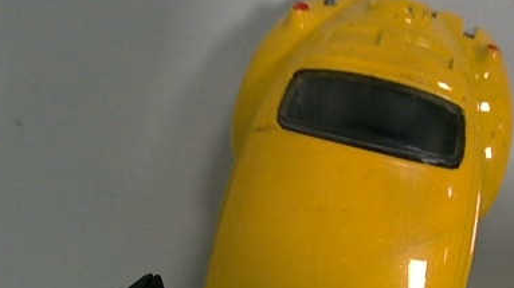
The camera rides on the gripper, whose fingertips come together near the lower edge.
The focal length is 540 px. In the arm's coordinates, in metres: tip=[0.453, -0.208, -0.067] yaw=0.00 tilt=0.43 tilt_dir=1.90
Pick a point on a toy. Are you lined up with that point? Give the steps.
Toy: pixel (358, 252)
Spot straight below the gripper: (371, 278)
Error right in the image ≈ -0.001 m
Error up in the image ≈ 0.013 m
Image right, in the arm's axes = (cos(yaw), sin(yaw)) = (cos(0.00), sin(0.00)) = (1.000, 0.000)
Image up, in the arm's axes = (-sin(yaw), cos(yaw)) = (0.000, 1.000)
Move = error right × image right + error up × image up = -0.001 × (1.000, 0.000) + 0.013 × (0.000, 1.000) = (-0.001, 0.013) m
Target = tip + move = (0.453, -0.208) + (-0.001, 0.013) = (0.452, -0.195) m
Length of the move = √((-0.001)² + 0.013²) = 0.013 m
Lined up (within 0.02 m)? 0.013 < 0.02, so yes
